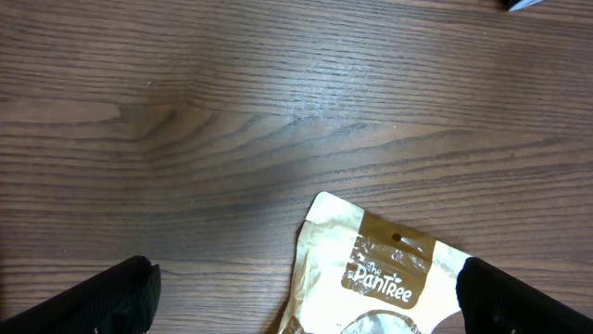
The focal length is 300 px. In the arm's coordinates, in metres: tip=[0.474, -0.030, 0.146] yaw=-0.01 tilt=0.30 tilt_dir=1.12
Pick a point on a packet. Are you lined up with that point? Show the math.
Packet: at (375, 273)
Where the gripper would land: (271, 175)
Gap right in the picture ≈ 0.082 m
Gap up in the picture ≈ -0.076 m
Picture right, in the arm's axes = (cos(yaw), sin(yaw)) = (cos(-0.01), sin(-0.01)) = (1.000, -0.010)
Picture up, in the arm's axes = (-sin(yaw), cos(yaw)) = (0.010, 1.000)
Move = gap right × picture right + gap up × picture up = 0.082 × (1.000, -0.010) + (-0.076) × (0.010, 1.000) = (0.081, -0.077) m
Target = tip + move = (0.474, -0.030) + (0.081, -0.077) = (0.555, -0.107) m
Length of the move = √(0.081² + (-0.077)²) = 0.112 m
Lined up (within 0.02 m)? 0.112 ≥ 0.02, so no
